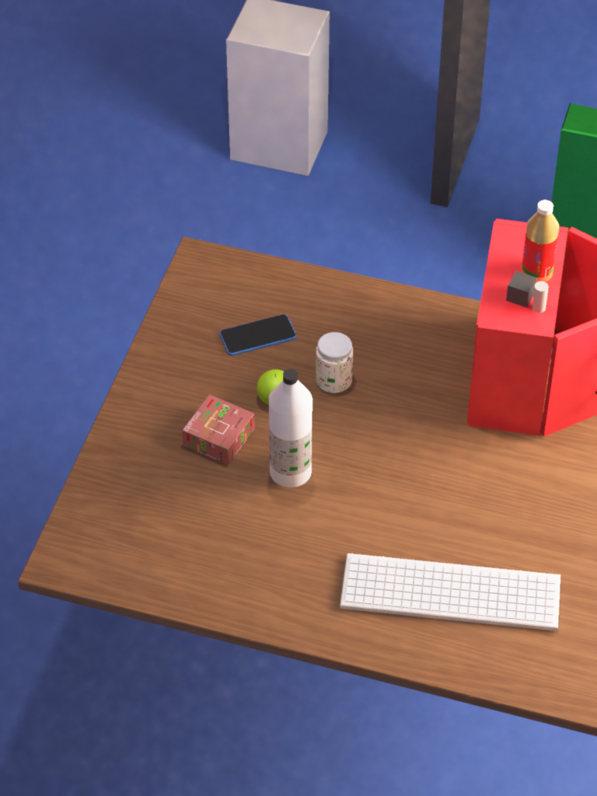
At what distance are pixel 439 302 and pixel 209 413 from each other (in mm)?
635

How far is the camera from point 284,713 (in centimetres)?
493.3

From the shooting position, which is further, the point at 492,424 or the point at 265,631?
the point at 492,424

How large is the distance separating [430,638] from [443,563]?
0.586ft

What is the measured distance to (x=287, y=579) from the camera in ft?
13.46

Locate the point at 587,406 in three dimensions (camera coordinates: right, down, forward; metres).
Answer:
(0.619, 0.019, 4.340)

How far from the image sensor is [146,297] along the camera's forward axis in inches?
229.82

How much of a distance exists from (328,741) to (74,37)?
9.028 feet

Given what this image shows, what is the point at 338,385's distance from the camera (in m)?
4.40

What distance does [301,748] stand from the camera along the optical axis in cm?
487.0

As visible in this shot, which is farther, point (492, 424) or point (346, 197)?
point (346, 197)

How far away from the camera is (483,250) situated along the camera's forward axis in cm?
596.1

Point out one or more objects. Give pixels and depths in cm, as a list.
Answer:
- box [218,429]: 429.2 cm
- cube [521,289]: 413.3 cm

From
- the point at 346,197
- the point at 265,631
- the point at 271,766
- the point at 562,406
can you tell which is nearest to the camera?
the point at 265,631

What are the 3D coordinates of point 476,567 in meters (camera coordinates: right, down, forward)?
(0.360, 0.343, 4.106)

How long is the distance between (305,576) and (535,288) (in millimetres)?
747

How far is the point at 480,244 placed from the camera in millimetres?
5978

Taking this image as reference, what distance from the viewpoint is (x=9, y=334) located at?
5.74 meters
